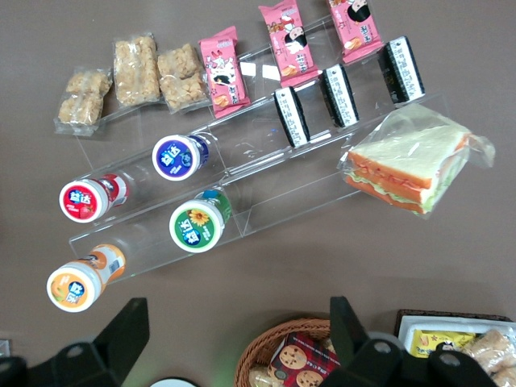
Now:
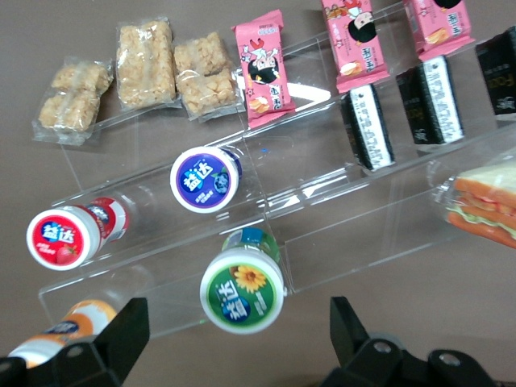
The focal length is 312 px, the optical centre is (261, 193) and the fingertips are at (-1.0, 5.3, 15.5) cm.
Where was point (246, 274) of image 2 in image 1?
[196, 215]
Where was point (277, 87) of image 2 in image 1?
[234, 87]
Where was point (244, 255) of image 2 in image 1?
[195, 203]
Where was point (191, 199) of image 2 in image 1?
[167, 171]
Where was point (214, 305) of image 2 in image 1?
[178, 235]
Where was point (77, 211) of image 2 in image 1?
[92, 182]
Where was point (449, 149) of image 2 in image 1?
[348, 131]
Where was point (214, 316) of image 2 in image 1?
[179, 242]
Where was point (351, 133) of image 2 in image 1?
[280, 121]
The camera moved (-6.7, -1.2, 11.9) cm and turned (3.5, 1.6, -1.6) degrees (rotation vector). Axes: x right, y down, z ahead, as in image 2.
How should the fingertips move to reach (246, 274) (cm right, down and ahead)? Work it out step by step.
Same point in image 1: (196, 215)
Lens distortion: small
Without the rotation = (196, 215) rotated by (-3.5, -1.6, 1.6) degrees = (186, 232)
Disparity in x = 186 − 246 = -60 px
Pixels from centre = 186 − 261 = -75 px
Depth = (focal length × move right − pixels from centre × move ahead) ÷ disparity = (312 × (-6.7) − (-75) × 11.9) ÷ (-60) = (-2090.4 − (-892.5)) ÷ (-60) = -1197.9 ÷ (-60) = 20.0 cm
Right of the camera = (x − centre x) × depth ÷ focal length = (246 − 261) × 20.0 ÷ 312 = -1.0 cm
Down from the camera = (y − centre y) × depth ÷ focal length = (274 − 193) × 20.0 ÷ 312 = 5.2 cm
Offset = (right, down, depth) − fingertips = (-1.0, 5.2, 20.0) − (-1.0, 5.3, 15.5) = (0.0, -0.1, 4.5) cm
Is that point where the fingertips would close? no
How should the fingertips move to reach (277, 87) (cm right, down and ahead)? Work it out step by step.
Same point in image 1: (234, 87)
Lens distortion: small
Without the rotation = (234, 87) rotated by (-3.5, -1.6, 1.6) degrees = (228, 107)
Disparity in x = 228 − 277 = -49 px
Pixels from centre = 228 − 261 = -33 px
Depth = (focal length × move right − pixels from centre × move ahead) ÷ disparity = (312 × (-6.7) − (-33) × 11.9) ÷ (-49) = (-2090.4 − (-392.7)) ÷ (-49) = -1697.7 ÷ (-49) = 34.6 cm
Right of the camera = (x − centre x) × depth ÷ focal length = (277 − 261) × 34.6 ÷ 312 = 1.8 cm
Down from the camera = (y − centre y) × depth ÷ focal length = (87 − 193) × 34.6 ÷ 312 = -11.8 cm
Offset = (right, down, depth) − fingertips = (1.8, -11.8, 34.6) − (-1.0, 5.3, 15.5) = (2.8, -17.1, 19.1) cm
Is that point where the fingertips would close? no
